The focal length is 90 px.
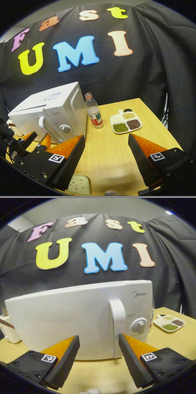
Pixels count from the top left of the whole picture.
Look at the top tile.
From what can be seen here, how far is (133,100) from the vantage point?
0.620m

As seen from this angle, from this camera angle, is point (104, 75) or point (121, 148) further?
point (104, 75)

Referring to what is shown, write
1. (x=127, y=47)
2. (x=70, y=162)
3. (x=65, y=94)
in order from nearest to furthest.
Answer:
(x=70, y=162)
(x=65, y=94)
(x=127, y=47)

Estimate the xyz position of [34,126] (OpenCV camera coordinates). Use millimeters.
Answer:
(-296, 145, 297)

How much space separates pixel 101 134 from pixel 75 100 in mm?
227

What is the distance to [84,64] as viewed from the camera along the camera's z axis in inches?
24.73

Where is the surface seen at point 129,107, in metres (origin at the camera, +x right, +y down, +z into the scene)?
(0.212, 0.073, 0.551)

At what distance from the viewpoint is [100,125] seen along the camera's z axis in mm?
432

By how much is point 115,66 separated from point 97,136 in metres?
0.561

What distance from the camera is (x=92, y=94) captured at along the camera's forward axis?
0.720 meters

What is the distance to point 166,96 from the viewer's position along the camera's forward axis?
1.925 ft

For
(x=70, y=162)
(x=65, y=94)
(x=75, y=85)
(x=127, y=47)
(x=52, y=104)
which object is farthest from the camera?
(x=127, y=47)

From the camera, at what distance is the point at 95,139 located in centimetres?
37.5

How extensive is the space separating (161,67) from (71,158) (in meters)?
0.766

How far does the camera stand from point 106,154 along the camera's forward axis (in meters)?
0.281

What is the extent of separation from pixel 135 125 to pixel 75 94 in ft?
1.113

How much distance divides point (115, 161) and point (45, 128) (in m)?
0.293

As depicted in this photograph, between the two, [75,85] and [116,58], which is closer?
[75,85]

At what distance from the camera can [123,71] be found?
0.637m

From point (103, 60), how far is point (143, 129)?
59.7 cm

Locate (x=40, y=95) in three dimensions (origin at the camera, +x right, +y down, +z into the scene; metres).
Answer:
(-0.340, -0.018, 0.434)

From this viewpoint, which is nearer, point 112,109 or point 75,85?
point 75,85

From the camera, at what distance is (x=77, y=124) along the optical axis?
13.24 inches
